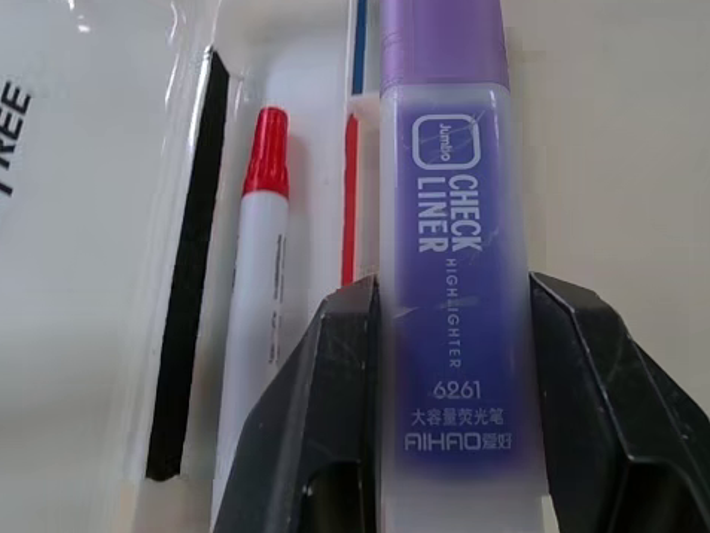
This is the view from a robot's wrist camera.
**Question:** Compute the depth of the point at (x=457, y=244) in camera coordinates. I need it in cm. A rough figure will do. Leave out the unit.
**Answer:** 9

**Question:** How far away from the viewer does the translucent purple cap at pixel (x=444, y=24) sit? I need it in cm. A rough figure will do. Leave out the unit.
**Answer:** 11

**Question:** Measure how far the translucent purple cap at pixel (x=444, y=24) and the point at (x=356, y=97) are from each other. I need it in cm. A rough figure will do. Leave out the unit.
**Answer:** 7

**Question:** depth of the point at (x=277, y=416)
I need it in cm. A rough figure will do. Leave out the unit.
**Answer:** 7

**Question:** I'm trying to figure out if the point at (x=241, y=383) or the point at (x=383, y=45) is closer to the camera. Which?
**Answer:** point at (x=383, y=45)

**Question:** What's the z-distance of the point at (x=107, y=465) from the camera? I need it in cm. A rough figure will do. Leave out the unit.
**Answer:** 15

